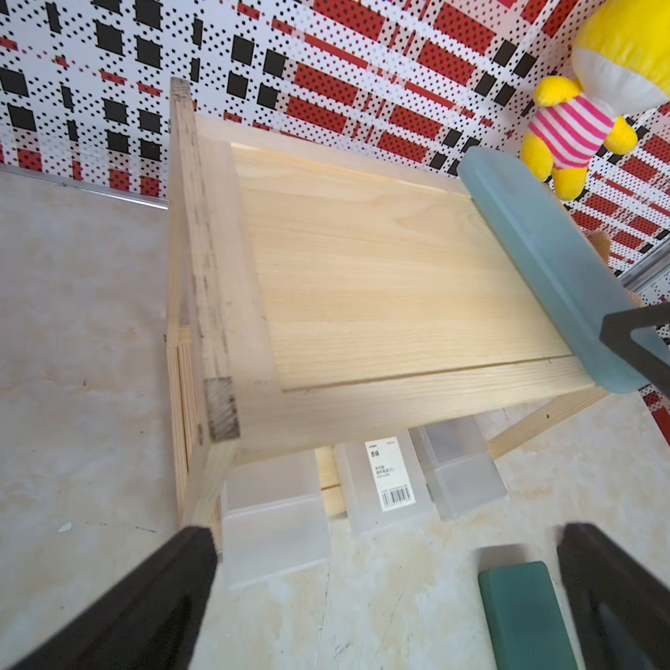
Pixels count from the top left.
The distance from the gripper fingertips to the white barcode label at pixel (389, 475) is what (centimetres)? Tell me briefly.
=> About 24.1 cm straight-line.
